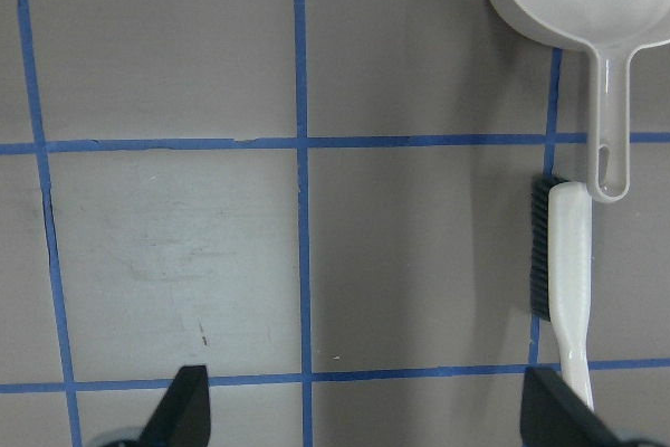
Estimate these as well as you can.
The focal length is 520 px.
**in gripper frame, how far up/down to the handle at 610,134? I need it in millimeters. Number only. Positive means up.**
78

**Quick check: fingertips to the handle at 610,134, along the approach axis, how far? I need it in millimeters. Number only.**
299

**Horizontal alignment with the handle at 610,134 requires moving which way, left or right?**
right

